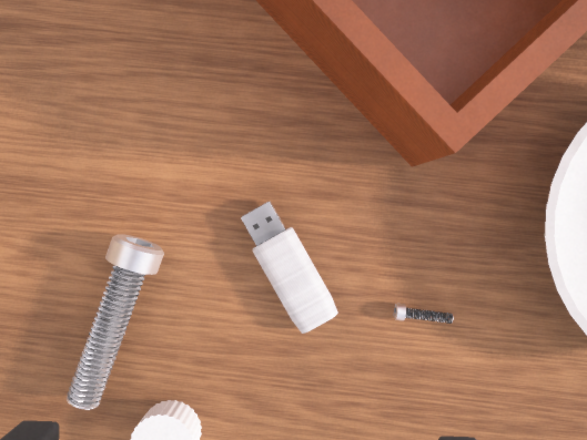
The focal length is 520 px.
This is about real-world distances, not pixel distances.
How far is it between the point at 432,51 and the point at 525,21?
35 mm

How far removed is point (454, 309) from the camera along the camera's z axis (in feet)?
0.629

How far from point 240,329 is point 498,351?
0.096 metres

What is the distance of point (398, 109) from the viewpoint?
0.474ft

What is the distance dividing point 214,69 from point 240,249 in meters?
0.067

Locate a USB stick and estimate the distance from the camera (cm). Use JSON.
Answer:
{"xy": [289, 268], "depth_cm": 18.4}

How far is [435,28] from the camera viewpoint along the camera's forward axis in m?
0.185

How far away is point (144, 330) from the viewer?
196 millimetres

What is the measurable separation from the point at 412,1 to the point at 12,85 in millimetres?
150

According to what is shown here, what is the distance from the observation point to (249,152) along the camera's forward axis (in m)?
0.192

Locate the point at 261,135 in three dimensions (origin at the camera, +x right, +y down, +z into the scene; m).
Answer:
(-0.012, -0.031, 0.192)

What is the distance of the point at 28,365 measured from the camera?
19.8 cm

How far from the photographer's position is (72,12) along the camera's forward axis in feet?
0.630

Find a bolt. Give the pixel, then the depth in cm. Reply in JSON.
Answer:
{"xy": [421, 314], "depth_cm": 18.7}

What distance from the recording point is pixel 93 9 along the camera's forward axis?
0.192m

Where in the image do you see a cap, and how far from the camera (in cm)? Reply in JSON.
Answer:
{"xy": [165, 439], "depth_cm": 18.4}

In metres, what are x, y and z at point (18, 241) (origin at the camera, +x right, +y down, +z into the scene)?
(-0.103, 0.008, 0.196)
